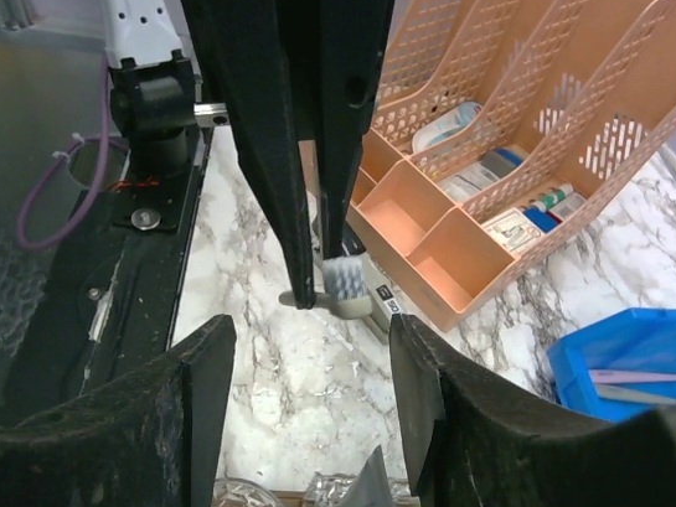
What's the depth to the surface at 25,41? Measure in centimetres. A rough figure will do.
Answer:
68 cm
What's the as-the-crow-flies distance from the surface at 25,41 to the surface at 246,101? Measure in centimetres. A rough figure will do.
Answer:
72 cm
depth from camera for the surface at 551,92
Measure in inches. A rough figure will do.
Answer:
25 in
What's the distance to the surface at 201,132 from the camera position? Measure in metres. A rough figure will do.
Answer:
0.62 m
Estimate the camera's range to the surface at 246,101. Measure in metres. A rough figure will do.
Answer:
0.15 m
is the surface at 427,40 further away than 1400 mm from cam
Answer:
no
